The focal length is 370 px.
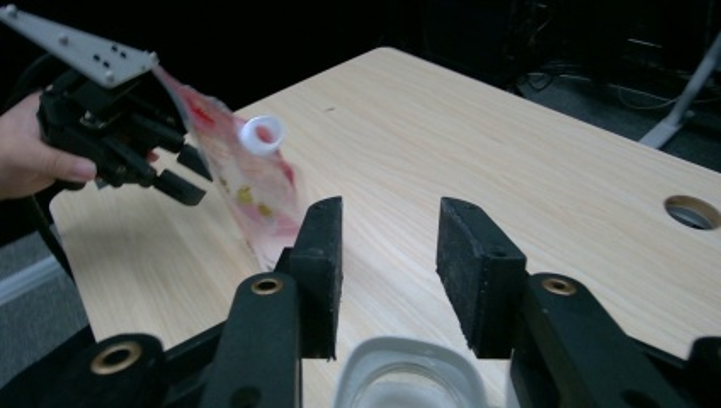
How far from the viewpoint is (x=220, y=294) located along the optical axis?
349 millimetres

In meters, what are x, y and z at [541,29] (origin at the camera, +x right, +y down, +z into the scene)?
(0.848, -0.815, 1.701)

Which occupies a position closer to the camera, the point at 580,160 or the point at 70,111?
the point at 70,111

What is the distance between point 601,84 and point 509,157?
1.543 m

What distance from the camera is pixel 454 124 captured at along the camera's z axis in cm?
51.0

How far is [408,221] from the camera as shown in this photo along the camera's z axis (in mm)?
393

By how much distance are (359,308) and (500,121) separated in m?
0.337

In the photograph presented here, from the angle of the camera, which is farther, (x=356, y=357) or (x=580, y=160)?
(x=580, y=160)

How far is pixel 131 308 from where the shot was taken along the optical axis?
0.346 m

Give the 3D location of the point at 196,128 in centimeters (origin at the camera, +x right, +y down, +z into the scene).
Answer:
(-11.4, -5.4, 25.9)

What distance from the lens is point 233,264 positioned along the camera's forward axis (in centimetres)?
37.3

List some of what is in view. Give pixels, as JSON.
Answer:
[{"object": "pouch", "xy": [245, 182]}]

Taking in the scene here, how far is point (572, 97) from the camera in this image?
1.621 meters

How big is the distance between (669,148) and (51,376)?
5.765ft

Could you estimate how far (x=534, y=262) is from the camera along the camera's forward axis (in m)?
0.347

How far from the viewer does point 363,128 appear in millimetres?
521

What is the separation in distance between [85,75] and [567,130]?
52.4 centimetres
